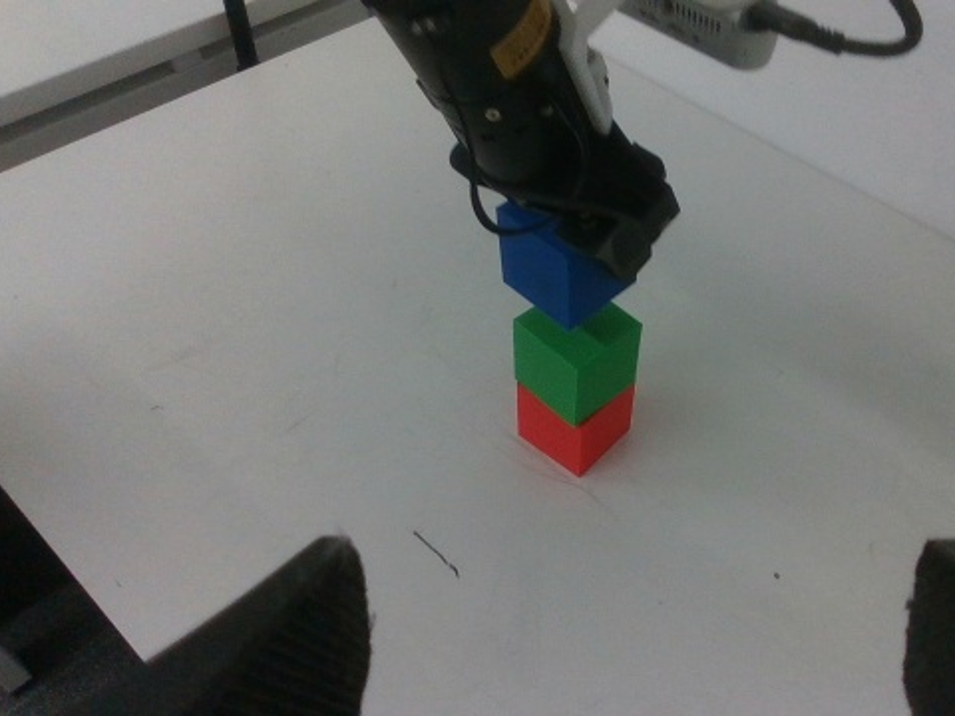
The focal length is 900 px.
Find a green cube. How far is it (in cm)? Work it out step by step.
Position in the image: (575, 364)
Edges: (515, 368), (636, 362)
Size in the image = sqrt((636 - 515)**2 + (368 - 362)**2) = 121 px
Physical size ~ 6.8 cm
Distance from the camera = focal length * physical size / size in the image = 900 * 6.8 / 121 = 50.6 cm
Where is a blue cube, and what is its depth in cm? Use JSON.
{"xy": [552, 275], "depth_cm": 43.0}
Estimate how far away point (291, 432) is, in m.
0.555
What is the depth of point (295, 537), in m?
0.509
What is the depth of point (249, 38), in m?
0.846
